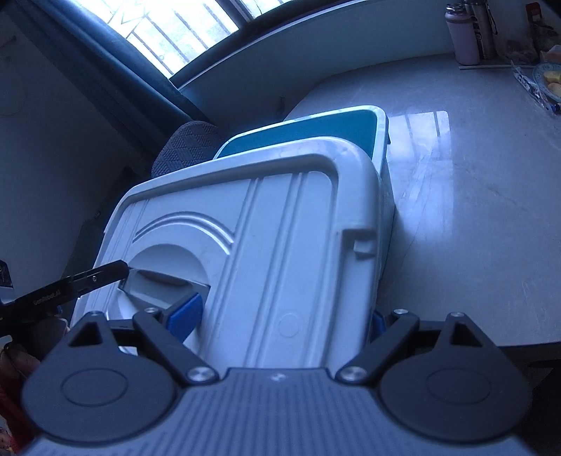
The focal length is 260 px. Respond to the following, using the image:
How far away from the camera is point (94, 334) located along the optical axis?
70mm

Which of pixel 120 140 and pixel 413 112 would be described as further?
pixel 120 140

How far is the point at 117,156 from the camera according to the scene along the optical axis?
1300 mm

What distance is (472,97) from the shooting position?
0.420 meters

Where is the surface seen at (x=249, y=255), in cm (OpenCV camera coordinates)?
(-1.6, 0.9, 13.6)

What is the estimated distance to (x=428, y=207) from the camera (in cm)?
36.9

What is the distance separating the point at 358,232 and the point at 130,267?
7.37 inches

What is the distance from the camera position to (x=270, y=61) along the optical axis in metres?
0.812

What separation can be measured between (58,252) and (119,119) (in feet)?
2.815

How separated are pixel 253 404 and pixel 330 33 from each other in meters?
0.941

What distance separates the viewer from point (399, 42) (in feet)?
1.947

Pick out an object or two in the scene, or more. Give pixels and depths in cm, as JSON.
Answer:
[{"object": "box", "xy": [333, 129], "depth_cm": 34.5}]

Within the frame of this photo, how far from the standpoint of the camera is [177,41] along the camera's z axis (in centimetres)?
92.6

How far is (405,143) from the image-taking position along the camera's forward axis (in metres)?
0.462

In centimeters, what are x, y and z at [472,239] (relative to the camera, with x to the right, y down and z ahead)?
(27.5, 0.3, 30.2)

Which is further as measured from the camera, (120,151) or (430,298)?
(120,151)

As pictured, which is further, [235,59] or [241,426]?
[235,59]

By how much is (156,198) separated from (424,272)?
0.339m
